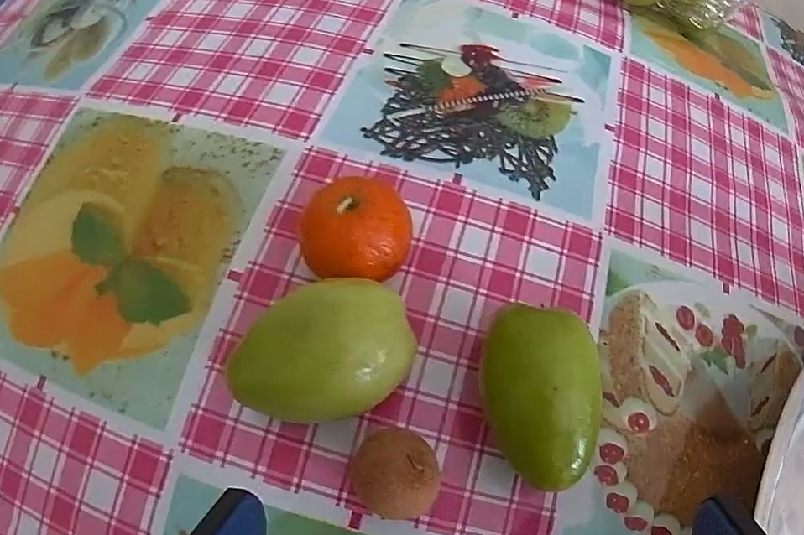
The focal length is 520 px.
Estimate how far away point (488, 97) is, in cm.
21.3
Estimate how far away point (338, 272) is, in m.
0.150
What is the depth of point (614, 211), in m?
0.206
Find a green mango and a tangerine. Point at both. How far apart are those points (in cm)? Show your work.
Green mango: at (328, 351), depth ~ 12.9 cm
Tangerine: at (356, 231), depth ~ 14.7 cm
Difference across the image ~ 3.5 cm
Depth difference = 14.7 - 12.9 = 1.8 cm
Distance = sqrt(difference across the image**2 + depth difference**2) = sqrt(3.5**2 + 1.8**2) = 3.9 cm
